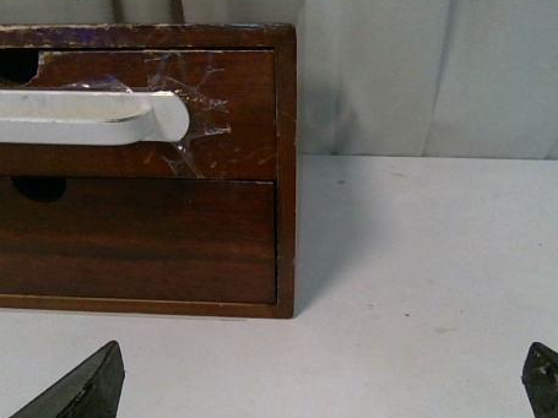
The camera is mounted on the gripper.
Between the spot at pixel (92, 153) and the spot at pixel (440, 9), the nearer to the camera turns out to be the spot at pixel (92, 153).
Between the spot at pixel (90, 399) and the spot at pixel (142, 400), the nearer to the camera turns out to be the spot at pixel (90, 399).
The distance between the lens and the spot at pixel (302, 353) is 34.4 centimetres.
Seen from the camera, the spot at pixel (194, 319) lies at a depth of 37.7 centimetres.
